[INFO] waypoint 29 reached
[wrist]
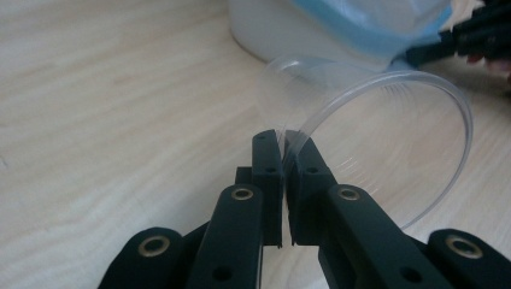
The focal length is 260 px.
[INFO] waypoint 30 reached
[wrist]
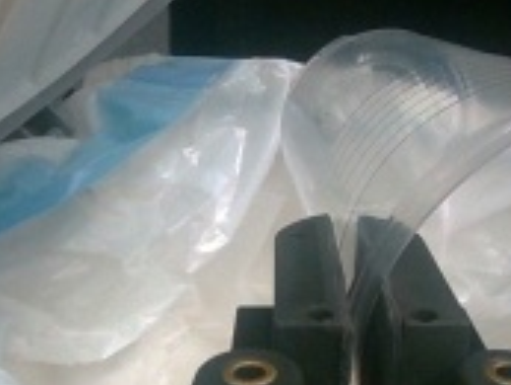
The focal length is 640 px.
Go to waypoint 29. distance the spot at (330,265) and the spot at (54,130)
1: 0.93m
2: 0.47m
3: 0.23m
3
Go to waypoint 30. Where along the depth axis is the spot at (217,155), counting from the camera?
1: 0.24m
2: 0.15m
1
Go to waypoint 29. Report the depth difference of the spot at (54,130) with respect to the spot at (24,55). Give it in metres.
-0.04m
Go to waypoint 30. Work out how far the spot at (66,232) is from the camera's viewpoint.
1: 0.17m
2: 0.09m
1
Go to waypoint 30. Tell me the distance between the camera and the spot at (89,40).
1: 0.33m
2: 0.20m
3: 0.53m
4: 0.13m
2
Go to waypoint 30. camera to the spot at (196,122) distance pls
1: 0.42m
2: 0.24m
2
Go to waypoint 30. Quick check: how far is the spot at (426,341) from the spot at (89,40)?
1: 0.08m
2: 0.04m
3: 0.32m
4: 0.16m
4
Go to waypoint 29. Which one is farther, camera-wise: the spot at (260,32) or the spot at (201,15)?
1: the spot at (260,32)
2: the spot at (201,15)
2
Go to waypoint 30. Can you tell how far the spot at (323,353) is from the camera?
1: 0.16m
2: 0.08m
2
